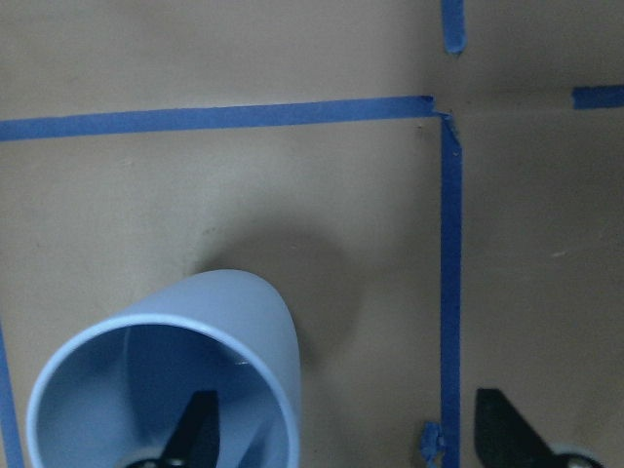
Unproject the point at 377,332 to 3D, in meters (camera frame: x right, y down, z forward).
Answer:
(0.031, 0.050, 0.228)

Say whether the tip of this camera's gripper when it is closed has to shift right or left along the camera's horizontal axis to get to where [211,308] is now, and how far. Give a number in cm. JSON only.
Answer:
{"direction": "left", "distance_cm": 4.8}

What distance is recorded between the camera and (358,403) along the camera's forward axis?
0.23 meters

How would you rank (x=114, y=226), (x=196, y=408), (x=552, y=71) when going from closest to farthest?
(x=196, y=408) → (x=552, y=71) → (x=114, y=226)

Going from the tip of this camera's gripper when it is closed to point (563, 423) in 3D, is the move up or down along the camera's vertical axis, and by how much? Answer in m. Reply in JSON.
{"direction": "down", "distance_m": 0.040}

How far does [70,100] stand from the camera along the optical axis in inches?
8.48

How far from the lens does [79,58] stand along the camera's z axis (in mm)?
212

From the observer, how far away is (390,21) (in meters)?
0.20

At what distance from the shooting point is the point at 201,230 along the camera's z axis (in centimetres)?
22.4

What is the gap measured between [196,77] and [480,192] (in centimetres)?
14.4

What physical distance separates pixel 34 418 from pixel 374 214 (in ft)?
0.51

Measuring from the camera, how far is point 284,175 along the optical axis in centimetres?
21.7

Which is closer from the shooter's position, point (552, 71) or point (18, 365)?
point (552, 71)

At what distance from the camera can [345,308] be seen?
227mm

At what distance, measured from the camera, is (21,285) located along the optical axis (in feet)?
0.76

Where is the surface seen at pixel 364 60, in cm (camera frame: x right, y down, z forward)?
(2.2, -7.9, 20.7)

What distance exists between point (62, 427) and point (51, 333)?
0.368 ft

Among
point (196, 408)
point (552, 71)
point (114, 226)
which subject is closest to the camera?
point (196, 408)

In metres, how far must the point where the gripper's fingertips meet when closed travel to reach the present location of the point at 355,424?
0.09

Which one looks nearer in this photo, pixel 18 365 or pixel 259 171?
pixel 259 171

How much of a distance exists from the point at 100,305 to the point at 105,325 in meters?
0.10

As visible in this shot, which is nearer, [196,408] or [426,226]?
[196,408]

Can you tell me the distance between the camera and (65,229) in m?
0.23

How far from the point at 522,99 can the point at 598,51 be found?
3.9cm

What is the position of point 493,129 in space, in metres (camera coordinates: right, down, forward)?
(0.082, -0.048, 0.209)

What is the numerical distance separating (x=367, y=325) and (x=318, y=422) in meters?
0.06

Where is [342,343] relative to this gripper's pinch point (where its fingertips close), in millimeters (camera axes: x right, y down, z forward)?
(2, -2, 70)
